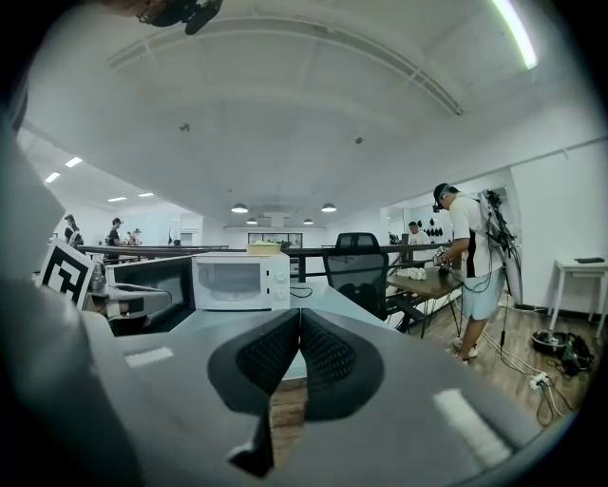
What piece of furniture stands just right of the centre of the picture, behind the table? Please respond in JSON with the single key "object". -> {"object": "office chair"}
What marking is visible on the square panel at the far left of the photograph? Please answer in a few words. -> A black-and-white fiducial marker pattern
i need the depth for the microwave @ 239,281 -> 0.79m
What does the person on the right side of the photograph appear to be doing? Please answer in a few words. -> Working with equipment at a table
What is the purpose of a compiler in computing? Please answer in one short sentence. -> A compiler translates source code into a form that a computer can execute, such as machine code.
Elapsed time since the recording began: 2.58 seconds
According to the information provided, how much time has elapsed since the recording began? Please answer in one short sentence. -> The elapsed time since the recording began is 2.58 seconds.
